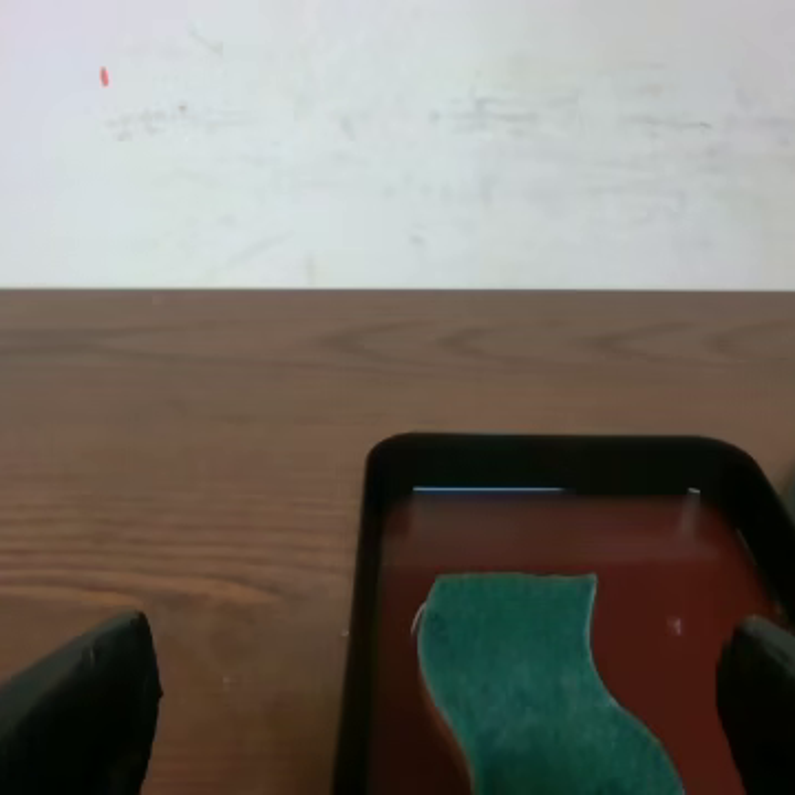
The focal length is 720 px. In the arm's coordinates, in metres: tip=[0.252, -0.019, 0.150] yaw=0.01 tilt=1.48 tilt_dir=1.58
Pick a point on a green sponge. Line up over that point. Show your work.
Green sponge: pixel (550, 740)
Where the gripper would land: below the picture
Gap right in the picture ≈ 0.041 m
Gap up in the picture ≈ 0.076 m
Picture right, in the arm's axes = (cos(yaw), sin(yaw)) = (cos(0.01), sin(0.01)) = (1.000, 0.010)
Picture up, in the arm's axes = (-sin(yaw), cos(yaw)) = (-0.010, 1.000)
Move = gap right × picture right + gap up × picture up = 0.041 × (1.000, 0.010) + 0.076 × (-0.010, 1.000) = (0.040, 0.076) m
New position = tip + move = (0.252, -0.019) + (0.040, 0.076) = (0.292, 0.057) m
Distance to move = √(0.040² + 0.076²) = 0.086 m
Lined up already (within 0.02 m)? 0.086 ≥ 0.02, so no
